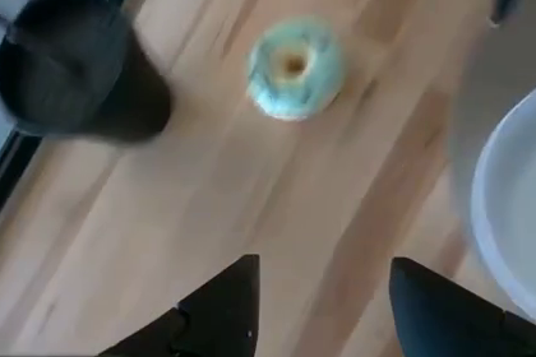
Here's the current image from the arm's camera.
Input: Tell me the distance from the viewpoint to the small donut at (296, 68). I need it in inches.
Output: 13.4 inches.
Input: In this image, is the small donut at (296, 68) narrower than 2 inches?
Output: No.
